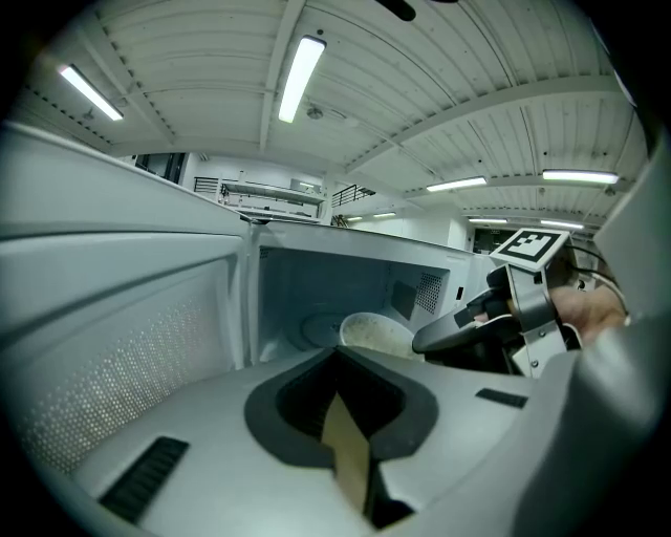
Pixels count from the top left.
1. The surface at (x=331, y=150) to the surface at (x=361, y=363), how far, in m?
3.61
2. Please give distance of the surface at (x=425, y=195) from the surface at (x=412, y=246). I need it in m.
4.80
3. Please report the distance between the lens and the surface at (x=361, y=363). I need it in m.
0.08
